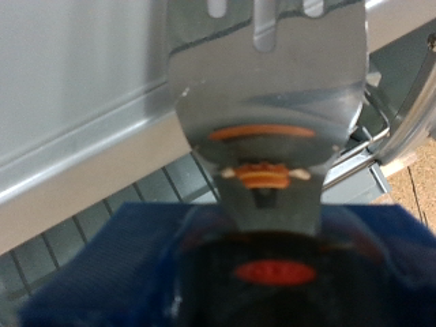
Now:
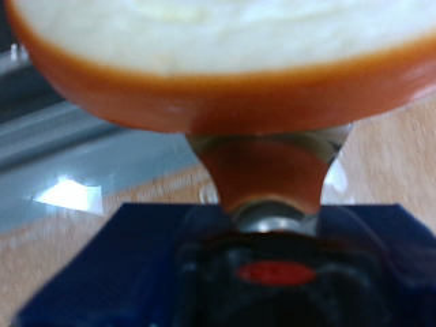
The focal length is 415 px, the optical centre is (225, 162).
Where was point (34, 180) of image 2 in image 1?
out of view
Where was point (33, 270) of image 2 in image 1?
out of view
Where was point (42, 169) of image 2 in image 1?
out of view
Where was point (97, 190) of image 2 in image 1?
out of view
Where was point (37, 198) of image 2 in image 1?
out of view
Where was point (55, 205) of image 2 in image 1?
out of view
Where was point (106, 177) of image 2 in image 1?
out of view
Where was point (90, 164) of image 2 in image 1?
out of view
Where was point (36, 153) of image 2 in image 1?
out of view
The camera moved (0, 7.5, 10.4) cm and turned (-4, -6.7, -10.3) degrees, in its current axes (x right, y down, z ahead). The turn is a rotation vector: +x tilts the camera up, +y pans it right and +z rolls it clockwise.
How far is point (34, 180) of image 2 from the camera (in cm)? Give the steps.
Same point in image 1: out of view, so can't triangulate
Depth by eye ≈ 17.8 cm
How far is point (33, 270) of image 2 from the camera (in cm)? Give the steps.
Same point in image 1: out of view, so can't triangulate
Depth by eye ≈ 24.1 cm
